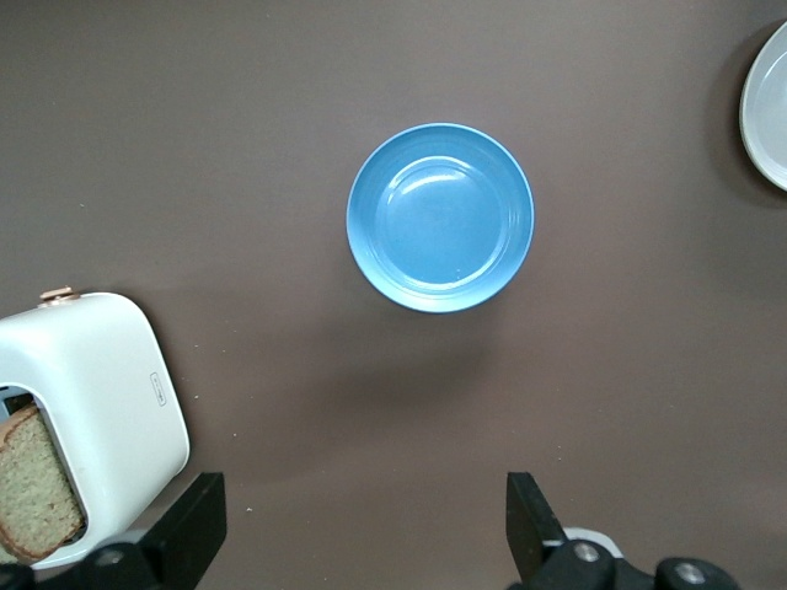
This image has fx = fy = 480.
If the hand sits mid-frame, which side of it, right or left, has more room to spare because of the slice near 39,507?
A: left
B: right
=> B
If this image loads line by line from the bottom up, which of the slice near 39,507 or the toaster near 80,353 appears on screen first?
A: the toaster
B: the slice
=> B
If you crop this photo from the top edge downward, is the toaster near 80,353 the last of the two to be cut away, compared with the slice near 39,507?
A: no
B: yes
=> A
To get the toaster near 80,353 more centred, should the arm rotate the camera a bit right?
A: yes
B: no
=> B
